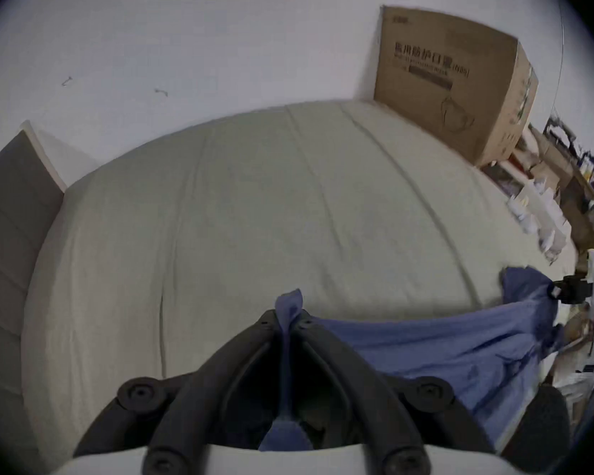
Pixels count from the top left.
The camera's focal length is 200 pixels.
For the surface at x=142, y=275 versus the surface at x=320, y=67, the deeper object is the surface at x=320, y=67.
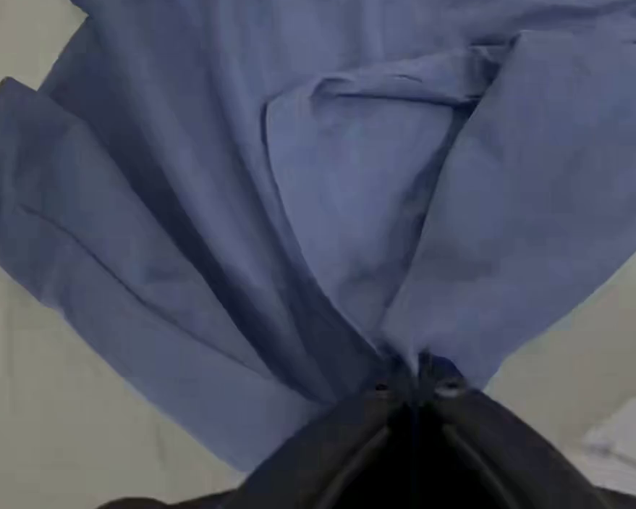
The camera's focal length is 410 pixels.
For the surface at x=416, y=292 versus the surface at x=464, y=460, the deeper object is the surface at x=416, y=292.
